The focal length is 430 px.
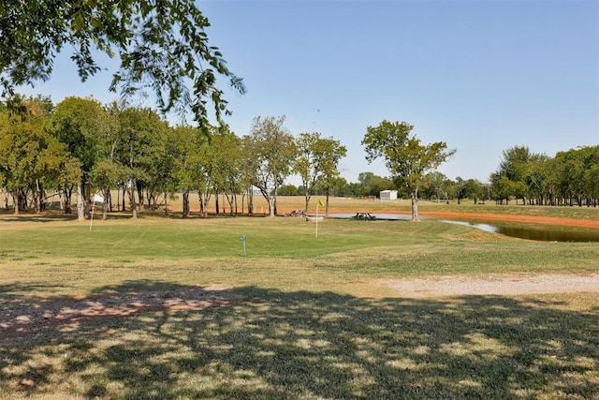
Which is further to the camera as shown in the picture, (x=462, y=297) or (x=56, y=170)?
(x=56, y=170)

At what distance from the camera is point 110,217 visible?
179 ft

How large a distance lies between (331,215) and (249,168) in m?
16.5

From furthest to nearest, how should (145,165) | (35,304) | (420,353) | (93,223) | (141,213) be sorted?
(141,213) > (145,165) > (93,223) > (35,304) > (420,353)

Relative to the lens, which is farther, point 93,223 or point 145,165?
point 145,165

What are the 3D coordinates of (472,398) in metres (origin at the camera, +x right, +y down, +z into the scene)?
(1.73, 1.99, 4.26)

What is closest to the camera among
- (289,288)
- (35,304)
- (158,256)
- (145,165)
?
(35,304)

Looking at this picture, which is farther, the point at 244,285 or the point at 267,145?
the point at 267,145

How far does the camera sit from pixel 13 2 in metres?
5.27

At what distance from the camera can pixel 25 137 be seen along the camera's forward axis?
45.2 metres

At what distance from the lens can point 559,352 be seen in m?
5.46

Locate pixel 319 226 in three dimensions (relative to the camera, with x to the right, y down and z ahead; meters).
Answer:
(2.13, 2.78, 45.06)

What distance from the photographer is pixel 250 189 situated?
65.9 meters

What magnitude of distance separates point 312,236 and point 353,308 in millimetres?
23665

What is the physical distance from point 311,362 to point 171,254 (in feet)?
59.7

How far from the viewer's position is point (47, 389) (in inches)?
185

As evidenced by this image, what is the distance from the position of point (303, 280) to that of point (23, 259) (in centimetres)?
1371

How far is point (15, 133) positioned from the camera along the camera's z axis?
4481 cm

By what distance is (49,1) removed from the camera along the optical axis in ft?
18.5

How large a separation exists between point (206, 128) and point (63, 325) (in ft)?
16.6

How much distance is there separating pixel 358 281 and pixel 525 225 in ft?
158

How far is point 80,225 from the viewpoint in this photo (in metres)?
40.1

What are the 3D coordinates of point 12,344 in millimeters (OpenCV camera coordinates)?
(-4156, 2088, 6160)
